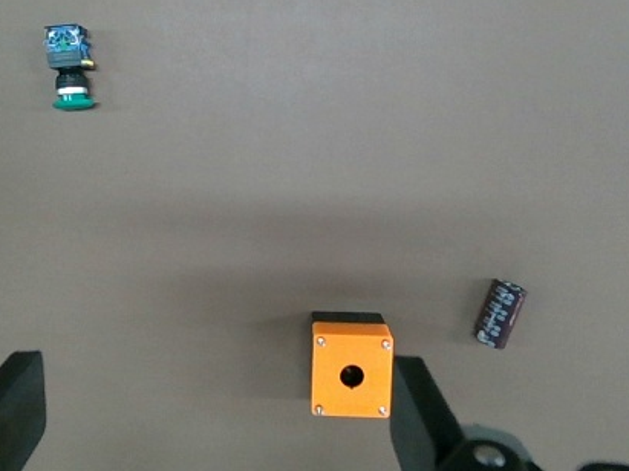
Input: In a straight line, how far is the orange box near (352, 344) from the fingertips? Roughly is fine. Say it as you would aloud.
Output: forty centimetres
